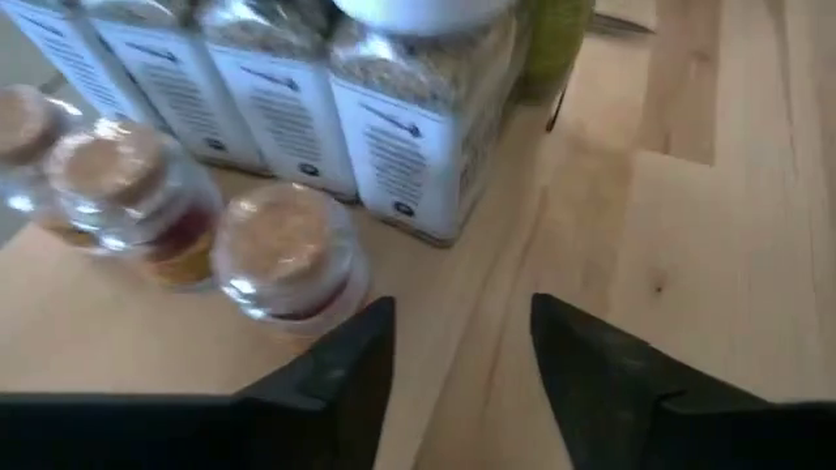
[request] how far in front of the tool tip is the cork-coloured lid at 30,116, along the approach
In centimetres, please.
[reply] About 3.9 cm, forward only.
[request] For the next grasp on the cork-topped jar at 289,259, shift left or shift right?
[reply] For the cork-topped jar at 289,259, it's left.
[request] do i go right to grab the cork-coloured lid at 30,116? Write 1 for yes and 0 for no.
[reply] 0
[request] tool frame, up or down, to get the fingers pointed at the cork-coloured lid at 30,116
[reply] Move up.
